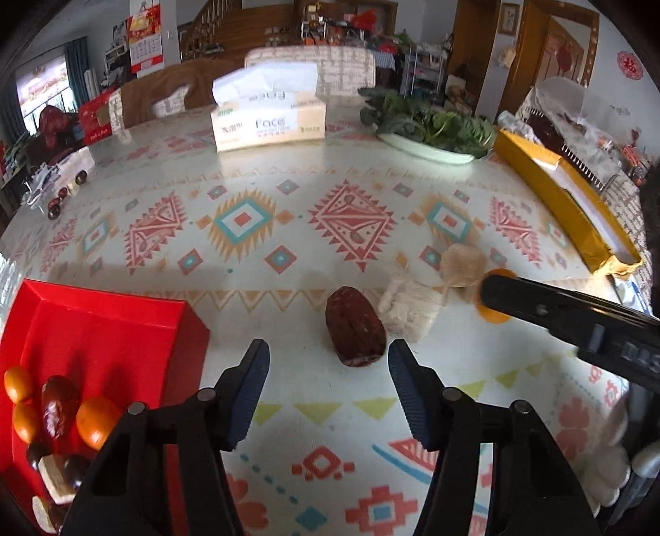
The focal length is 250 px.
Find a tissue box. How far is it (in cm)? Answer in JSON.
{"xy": [268, 119], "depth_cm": 25.1}
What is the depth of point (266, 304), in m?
0.155
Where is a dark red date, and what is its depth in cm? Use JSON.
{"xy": [355, 332], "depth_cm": 12.1}
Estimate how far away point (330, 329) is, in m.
0.132
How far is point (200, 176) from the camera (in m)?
0.242
